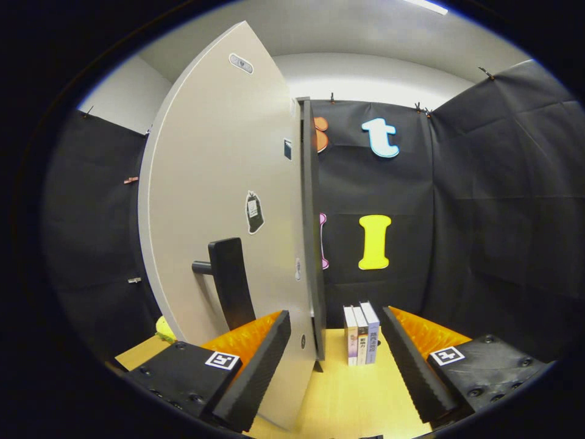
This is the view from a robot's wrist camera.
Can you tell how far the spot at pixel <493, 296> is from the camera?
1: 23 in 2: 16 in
2
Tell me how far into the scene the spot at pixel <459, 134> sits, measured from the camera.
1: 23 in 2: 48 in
1
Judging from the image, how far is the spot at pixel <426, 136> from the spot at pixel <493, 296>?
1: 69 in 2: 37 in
2
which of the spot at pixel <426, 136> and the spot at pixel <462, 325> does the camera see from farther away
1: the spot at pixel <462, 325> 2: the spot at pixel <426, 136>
2
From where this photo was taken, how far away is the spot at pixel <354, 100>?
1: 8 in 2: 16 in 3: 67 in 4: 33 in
4
